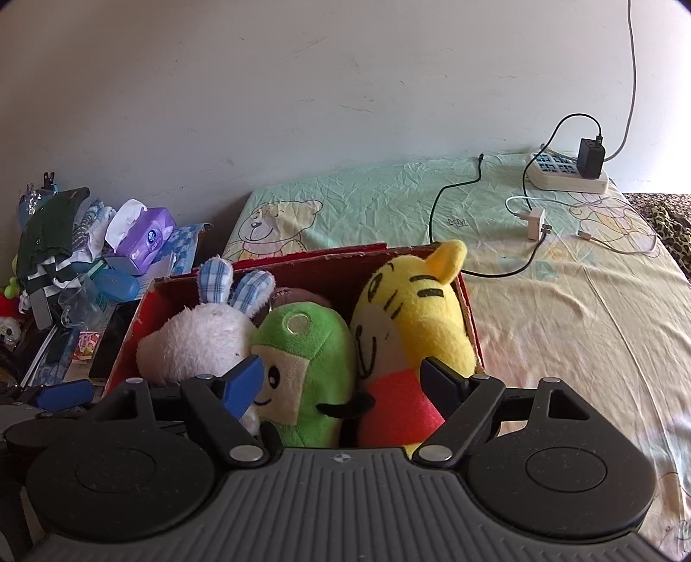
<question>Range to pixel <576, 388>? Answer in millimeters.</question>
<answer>255</answer>
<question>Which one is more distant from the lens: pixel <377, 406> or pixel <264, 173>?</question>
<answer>pixel <264, 173></answer>
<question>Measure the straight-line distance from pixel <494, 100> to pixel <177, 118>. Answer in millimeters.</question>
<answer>639</answer>
